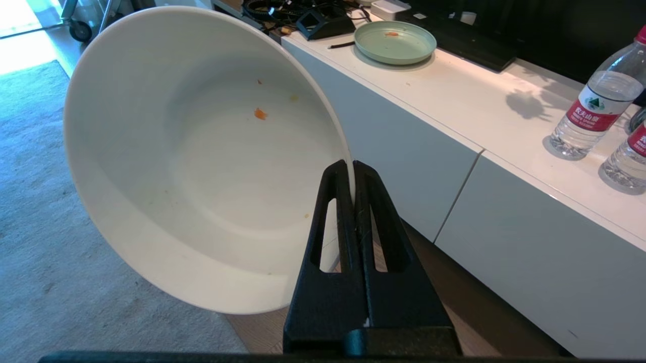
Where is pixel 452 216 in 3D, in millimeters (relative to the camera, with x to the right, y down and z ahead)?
(266, 67, 669)

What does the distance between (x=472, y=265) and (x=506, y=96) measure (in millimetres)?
361

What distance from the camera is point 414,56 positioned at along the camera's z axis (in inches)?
28.80

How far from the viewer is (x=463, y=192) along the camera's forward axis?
0.61 metres

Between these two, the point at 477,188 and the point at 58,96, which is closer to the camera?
the point at 477,188

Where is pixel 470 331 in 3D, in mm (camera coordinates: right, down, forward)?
(342, 344, 750)

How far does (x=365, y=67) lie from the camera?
0.71 m

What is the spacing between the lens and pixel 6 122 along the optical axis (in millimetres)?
1206

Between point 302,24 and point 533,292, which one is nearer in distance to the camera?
point 533,292

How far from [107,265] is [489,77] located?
1.03m

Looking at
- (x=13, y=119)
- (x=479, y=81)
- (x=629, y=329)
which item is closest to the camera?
(x=629, y=329)

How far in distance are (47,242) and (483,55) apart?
1210 millimetres

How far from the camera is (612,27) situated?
617 mm

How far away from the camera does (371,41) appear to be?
77.7 cm

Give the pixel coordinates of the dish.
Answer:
[202, 161]

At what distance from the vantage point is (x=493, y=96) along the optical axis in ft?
2.13

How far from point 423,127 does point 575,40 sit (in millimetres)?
397

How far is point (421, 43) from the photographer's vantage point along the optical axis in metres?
0.77
